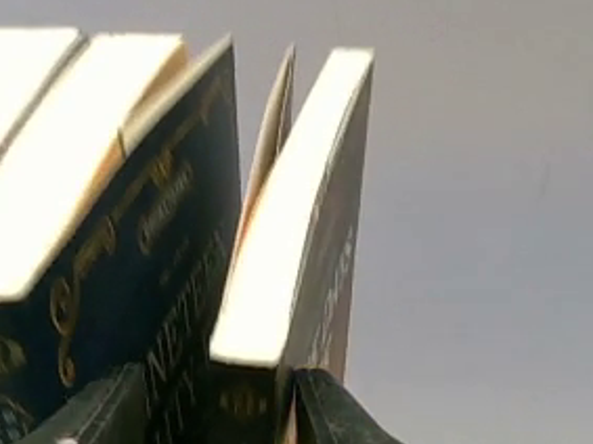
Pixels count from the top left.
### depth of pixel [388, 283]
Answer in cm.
56.4 cm

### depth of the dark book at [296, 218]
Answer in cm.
14.6 cm

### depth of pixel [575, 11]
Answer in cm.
48.8 cm

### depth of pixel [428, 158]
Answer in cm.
52.3 cm

